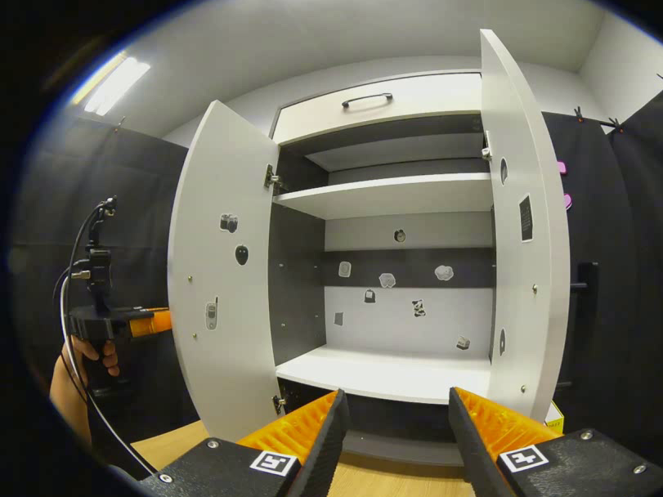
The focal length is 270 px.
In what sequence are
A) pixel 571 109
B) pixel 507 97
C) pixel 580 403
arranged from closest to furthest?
pixel 507 97
pixel 580 403
pixel 571 109

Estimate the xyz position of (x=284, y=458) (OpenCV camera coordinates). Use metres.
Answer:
(-0.024, 0.084, 0.065)

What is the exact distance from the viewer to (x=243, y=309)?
510mm

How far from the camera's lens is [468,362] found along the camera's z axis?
0.559 metres

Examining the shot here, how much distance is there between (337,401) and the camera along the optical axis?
0.126 m

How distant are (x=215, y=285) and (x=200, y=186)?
7.95 inches

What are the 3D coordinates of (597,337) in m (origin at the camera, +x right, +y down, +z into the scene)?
(0.882, 0.330, 0.489)

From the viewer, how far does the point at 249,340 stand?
50.8 cm

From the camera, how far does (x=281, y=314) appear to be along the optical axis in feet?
2.114

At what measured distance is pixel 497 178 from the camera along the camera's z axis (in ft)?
1.046

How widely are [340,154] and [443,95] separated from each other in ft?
1.134

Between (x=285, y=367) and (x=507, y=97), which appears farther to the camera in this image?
(x=285, y=367)

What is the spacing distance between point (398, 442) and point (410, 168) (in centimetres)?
85.7

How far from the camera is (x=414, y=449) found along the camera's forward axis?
401mm

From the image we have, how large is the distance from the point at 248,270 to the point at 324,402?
450 mm

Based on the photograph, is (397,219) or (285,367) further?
(397,219)

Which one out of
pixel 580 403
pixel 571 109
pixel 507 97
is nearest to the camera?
pixel 507 97

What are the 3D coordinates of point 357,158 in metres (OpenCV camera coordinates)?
(0.066, -0.304, 0.741)

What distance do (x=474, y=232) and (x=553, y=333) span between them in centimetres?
61.6

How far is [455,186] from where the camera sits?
44.4 centimetres

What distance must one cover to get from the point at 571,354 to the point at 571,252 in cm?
41.5

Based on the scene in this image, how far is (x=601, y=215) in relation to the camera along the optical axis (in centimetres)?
55.8

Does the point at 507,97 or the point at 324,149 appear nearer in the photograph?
the point at 507,97
